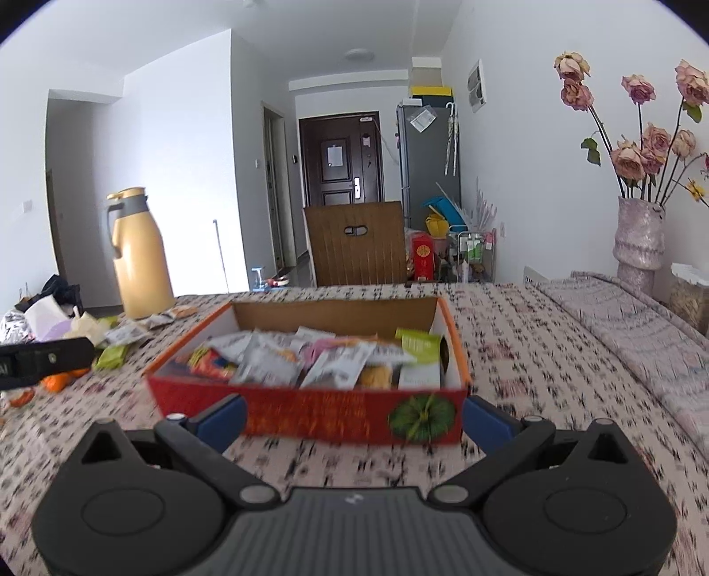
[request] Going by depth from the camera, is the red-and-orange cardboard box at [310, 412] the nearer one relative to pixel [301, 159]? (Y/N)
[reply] Y
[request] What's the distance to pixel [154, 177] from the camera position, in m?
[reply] 2.477m
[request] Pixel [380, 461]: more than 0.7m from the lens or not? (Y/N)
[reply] N
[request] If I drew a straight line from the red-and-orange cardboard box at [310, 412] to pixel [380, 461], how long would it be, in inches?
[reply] 3.0in
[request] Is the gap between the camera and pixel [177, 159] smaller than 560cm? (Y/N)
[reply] Y
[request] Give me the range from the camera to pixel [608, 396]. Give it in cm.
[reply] 30.0cm
